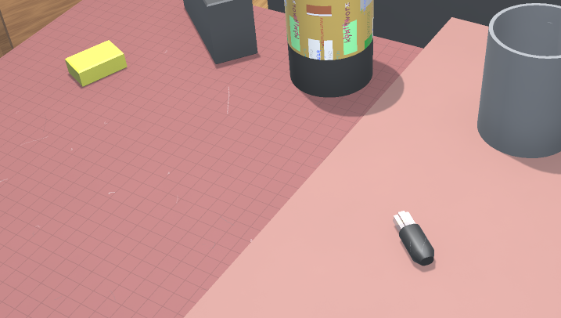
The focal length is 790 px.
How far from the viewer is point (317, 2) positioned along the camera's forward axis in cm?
63.5

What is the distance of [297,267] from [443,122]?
195mm

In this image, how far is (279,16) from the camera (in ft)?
2.64

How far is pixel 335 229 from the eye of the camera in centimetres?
57.8

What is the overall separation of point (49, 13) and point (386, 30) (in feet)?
2.05

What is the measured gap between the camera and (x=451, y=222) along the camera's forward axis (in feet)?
1.88

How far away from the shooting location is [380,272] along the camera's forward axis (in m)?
0.54

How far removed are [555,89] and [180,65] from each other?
1.137 feet

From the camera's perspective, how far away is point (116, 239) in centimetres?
58.6

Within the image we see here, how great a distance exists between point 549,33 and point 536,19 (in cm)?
1.6

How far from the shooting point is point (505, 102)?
59.7 centimetres

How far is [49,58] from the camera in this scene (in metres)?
0.78

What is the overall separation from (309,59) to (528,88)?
18.7cm

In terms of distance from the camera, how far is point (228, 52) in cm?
74.3

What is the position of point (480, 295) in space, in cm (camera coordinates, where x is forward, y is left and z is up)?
(52.4, -13.2, -9.0)

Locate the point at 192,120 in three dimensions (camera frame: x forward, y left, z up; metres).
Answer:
(0.687, 0.077, 0.034)

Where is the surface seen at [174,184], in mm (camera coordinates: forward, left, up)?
(627, 85, -20)
